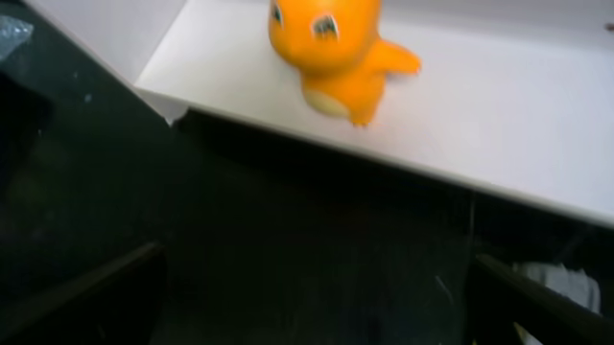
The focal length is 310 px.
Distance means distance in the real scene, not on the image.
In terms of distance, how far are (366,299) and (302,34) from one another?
0.243m

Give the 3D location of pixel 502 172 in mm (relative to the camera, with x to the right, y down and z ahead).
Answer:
(145, 0, 222)

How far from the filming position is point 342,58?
17.3 centimetres

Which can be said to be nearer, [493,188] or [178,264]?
[493,188]

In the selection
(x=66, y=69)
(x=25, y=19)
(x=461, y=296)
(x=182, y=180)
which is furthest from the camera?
(x=25, y=19)

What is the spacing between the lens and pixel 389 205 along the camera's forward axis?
325 mm

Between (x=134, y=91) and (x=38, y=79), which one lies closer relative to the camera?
(x=134, y=91)

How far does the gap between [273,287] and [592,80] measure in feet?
1.053

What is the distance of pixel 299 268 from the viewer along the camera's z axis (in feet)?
1.047

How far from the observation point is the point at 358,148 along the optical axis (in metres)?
0.255

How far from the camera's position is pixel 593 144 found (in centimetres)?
21.7

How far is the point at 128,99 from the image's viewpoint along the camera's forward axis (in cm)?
46.3

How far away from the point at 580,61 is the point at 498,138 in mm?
93

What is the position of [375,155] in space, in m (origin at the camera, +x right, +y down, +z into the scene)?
(0.062, -0.014, 0.254)

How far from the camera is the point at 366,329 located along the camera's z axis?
0.286 meters

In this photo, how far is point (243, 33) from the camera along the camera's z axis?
1.065 feet

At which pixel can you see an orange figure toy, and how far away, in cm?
(335, 53), 16.8 cm

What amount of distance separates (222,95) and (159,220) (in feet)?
0.583
